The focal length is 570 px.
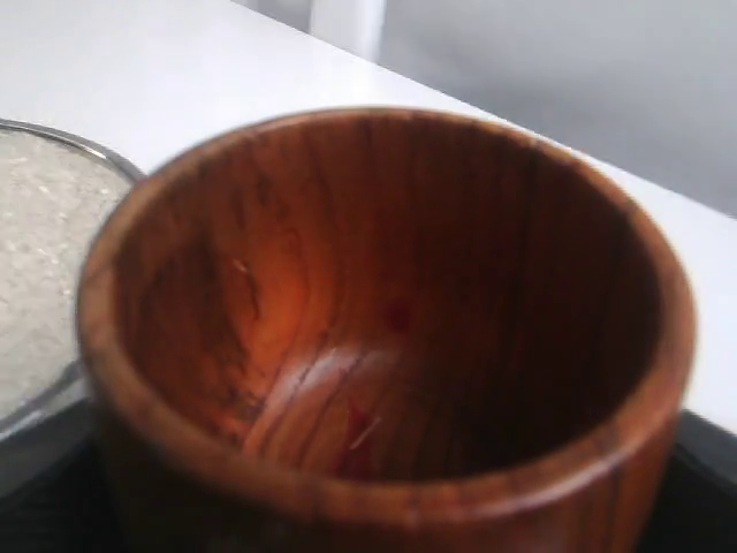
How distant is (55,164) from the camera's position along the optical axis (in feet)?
0.931

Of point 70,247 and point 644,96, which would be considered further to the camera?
point 644,96

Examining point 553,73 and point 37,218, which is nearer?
point 37,218

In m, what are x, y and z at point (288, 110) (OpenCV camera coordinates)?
(-0.062, -0.113, 0.449)

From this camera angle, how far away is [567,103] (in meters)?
0.507

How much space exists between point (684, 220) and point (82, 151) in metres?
0.382

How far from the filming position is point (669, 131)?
0.457 meters

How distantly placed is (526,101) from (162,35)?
34.7 cm

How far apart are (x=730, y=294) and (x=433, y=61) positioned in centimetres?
36.4

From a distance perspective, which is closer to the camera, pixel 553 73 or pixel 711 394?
pixel 711 394

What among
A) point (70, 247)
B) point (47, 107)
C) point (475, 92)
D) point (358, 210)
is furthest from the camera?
point (475, 92)

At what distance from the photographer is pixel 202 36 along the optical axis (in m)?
0.554

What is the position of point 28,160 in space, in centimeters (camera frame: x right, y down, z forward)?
(-16.7, -4.6, 28.3)

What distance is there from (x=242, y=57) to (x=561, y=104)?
0.292 meters

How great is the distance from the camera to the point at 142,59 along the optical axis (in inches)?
19.09

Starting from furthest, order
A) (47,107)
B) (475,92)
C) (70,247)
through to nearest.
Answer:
1. (475,92)
2. (47,107)
3. (70,247)

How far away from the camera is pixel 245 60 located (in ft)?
1.706

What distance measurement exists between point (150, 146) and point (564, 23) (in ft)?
1.145

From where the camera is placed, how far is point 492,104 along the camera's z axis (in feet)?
1.840

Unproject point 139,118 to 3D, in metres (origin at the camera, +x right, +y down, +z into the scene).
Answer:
(-0.159, -0.095, 0.401)

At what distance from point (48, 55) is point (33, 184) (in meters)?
0.248

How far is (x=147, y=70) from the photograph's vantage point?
0.467 meters

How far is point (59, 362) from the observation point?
0.201m
